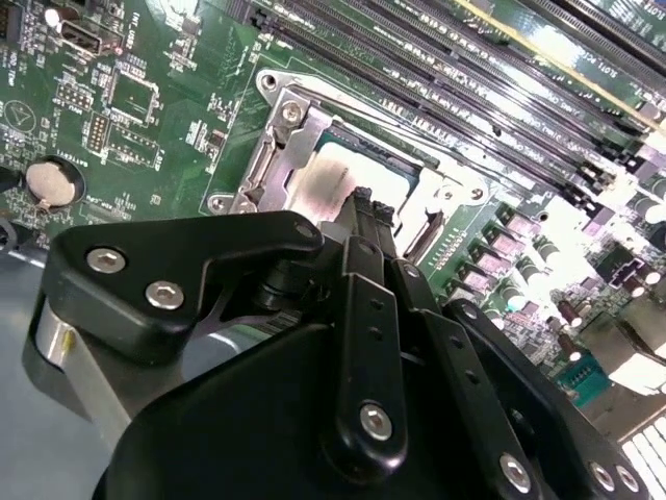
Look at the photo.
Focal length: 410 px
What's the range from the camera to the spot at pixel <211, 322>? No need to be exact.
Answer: Along the camera's viewing axis, the spot at pixel <211, 322> is 0.10 m out.
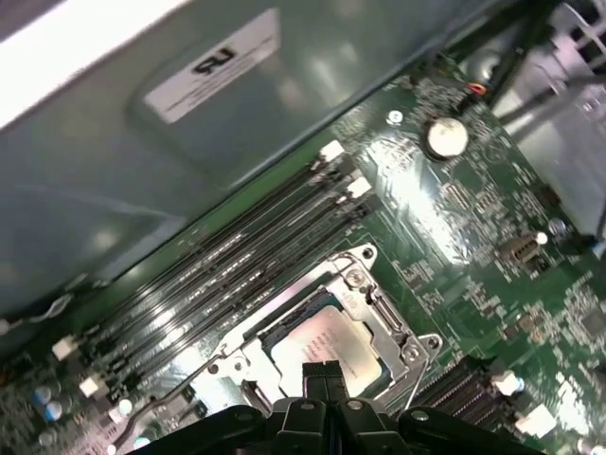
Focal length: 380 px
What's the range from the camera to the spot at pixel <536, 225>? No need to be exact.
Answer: Along the camera's viewing axis, the spot at pixel <536, 225> is 0.19 m out.
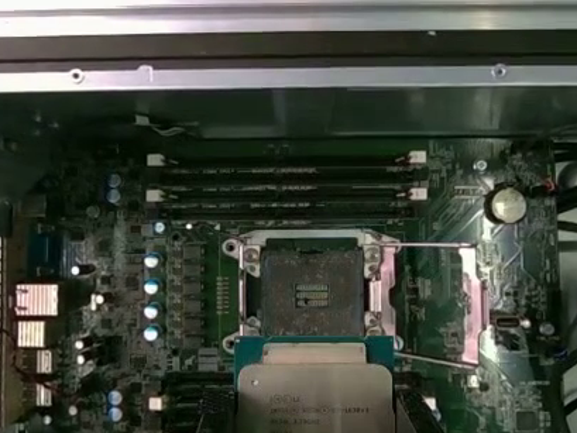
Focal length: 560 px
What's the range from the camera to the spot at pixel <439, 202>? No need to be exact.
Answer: Along the camera's viewing axis, the spot at pixel <439, 202> is 0.33 m out.
